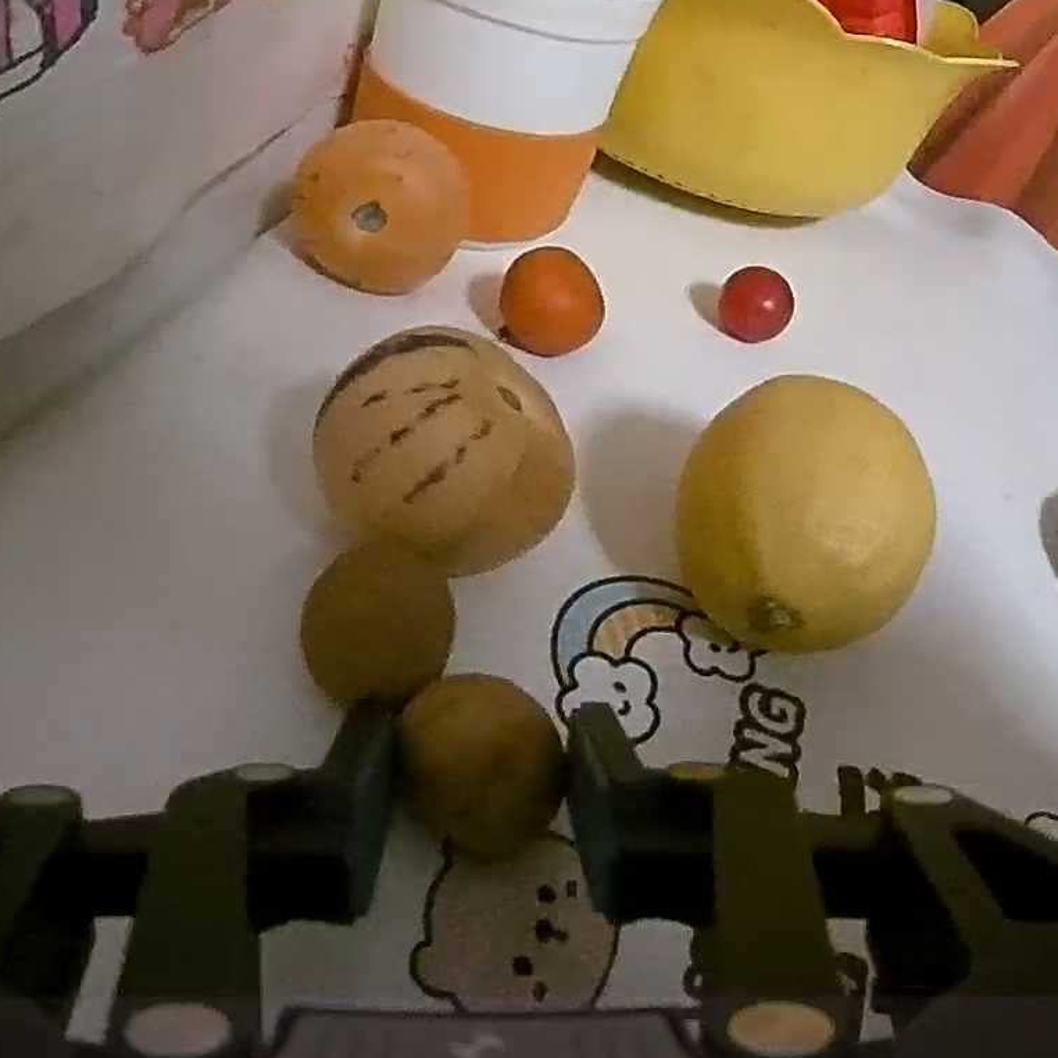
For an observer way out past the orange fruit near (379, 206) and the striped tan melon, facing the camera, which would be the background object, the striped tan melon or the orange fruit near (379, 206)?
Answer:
The striped tan melon
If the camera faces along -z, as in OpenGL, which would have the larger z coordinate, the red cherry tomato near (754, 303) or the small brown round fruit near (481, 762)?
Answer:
The small brown round fruit
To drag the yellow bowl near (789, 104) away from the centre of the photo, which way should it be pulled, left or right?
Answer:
Right
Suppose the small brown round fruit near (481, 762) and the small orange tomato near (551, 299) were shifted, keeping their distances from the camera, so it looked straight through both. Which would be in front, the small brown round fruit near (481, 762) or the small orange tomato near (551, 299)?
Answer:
The small brown round fruit
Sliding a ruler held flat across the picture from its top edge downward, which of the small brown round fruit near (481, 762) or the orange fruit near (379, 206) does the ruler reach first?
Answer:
The orange fruit
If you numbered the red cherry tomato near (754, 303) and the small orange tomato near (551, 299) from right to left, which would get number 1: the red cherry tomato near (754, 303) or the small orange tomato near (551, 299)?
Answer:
The red cherry tomato
